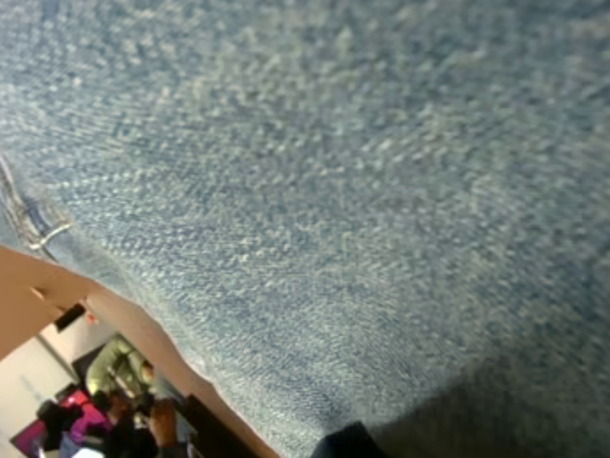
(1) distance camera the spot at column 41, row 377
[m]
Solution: around 4.150 m
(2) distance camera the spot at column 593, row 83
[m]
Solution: around 0.045 m
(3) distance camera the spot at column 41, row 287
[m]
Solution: around 0.859 m
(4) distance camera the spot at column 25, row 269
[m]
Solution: around 0.842 m
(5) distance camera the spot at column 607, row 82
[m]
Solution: around 0.044 m
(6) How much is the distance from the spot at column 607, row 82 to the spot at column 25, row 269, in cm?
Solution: around 90.3 cm
